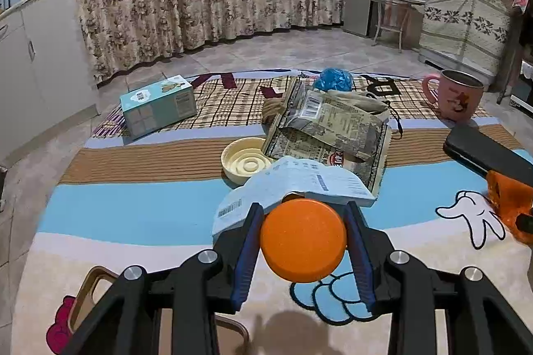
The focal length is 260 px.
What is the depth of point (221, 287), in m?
0.064
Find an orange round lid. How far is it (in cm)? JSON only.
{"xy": [303, 240], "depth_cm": 9.3}
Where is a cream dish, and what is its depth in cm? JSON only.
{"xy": [246, 165], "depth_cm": 27.1}
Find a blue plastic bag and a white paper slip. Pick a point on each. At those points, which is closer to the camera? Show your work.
Blue plastic bag: at (336, 78), depth: about 36.0 cm
White paper slip: at (294, 185), depth: about 19.3 cm
Comparison: 19.3 < 36.0
Answer: white paper slip
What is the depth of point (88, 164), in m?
0.255
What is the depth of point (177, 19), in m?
1.794
